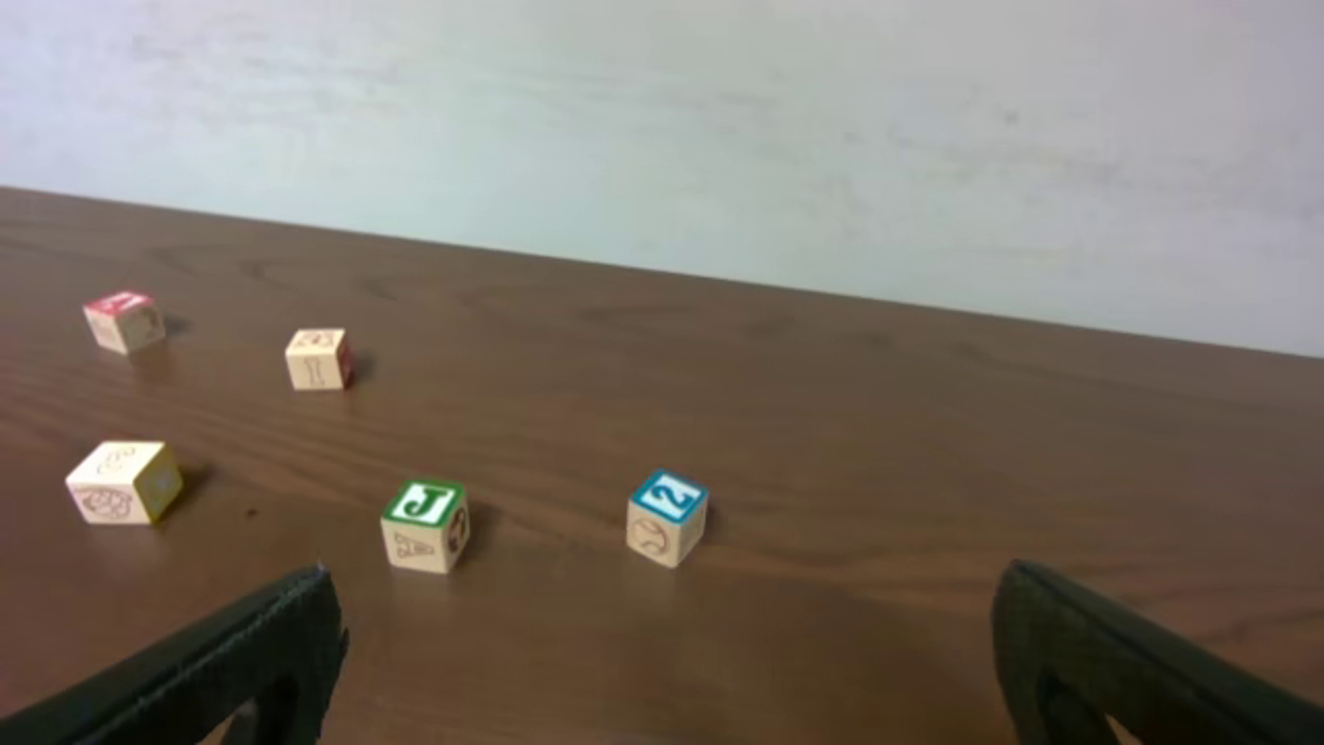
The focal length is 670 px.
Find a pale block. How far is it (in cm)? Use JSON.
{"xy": [425, 518], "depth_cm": 30.5}
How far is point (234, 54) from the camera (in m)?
0.641
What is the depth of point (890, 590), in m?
0.326
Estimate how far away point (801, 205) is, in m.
0.604
